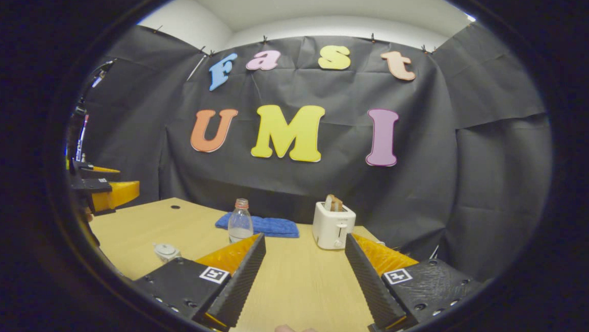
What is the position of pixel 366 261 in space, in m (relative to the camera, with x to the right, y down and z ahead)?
(0.047, 0.074, 0.085)

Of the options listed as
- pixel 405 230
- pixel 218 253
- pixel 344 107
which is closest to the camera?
pixel 218 253

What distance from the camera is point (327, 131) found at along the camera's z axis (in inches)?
30.08

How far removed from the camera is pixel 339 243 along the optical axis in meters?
0.511

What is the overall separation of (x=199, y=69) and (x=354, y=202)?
1788mm

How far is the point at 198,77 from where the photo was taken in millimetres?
1078

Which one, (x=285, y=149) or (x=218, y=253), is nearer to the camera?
(x=218, y=253)

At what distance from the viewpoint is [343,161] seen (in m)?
0.729

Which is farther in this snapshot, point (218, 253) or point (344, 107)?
point (344, 107)

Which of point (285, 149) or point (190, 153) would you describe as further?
point (190, 153)

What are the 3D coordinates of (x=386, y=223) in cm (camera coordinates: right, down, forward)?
(44.7, 33.0, 67.2)

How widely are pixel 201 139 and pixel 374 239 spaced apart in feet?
3.837

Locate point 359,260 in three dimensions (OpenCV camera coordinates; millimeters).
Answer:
(47, 81, 96)

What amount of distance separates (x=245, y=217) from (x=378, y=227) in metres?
0.663

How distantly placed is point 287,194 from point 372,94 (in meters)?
0.743

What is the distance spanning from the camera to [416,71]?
2.027ft

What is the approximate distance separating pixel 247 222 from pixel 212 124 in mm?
860

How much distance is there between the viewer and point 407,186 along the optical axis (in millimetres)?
626

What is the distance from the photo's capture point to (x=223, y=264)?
0.276ft

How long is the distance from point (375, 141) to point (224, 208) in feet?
2.972

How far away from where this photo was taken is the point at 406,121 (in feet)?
2.065

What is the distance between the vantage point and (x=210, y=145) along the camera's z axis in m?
0.926

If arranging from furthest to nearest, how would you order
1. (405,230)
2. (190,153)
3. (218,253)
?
(190,153), (405,230), (218,253)
